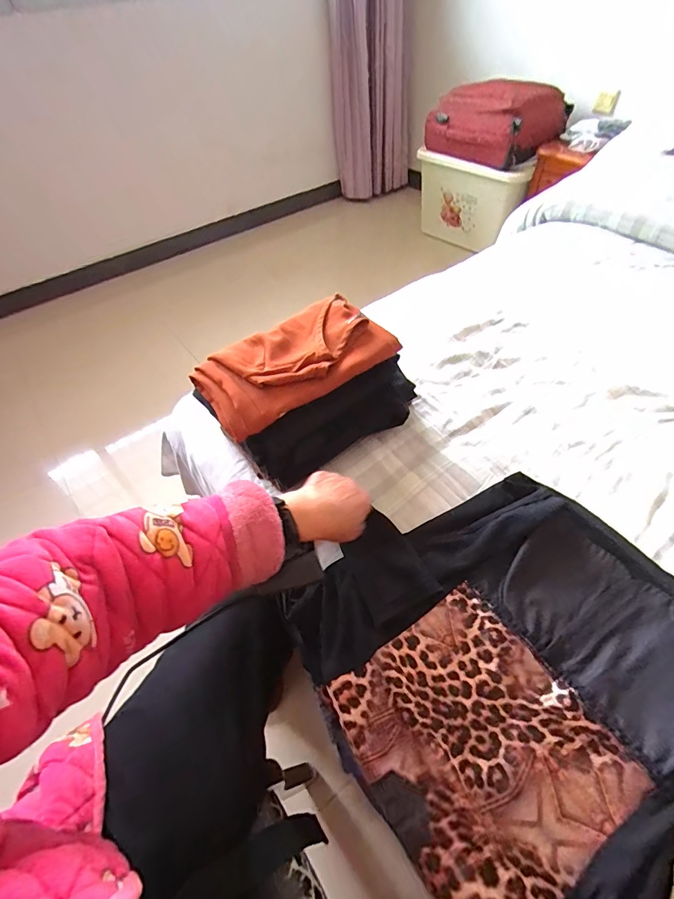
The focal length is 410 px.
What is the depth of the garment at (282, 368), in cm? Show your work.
Opposite edges: (210, 408), (369, 318)
Physical size ≈ 25.7 cm
Size in the image = sqrt((369 - 210)^2 + (408 - 318)^2) = 183 px
Distance from the camera = focal length * physical size / size in the image = 410 * 25.7 / 183 = 57.6 cm
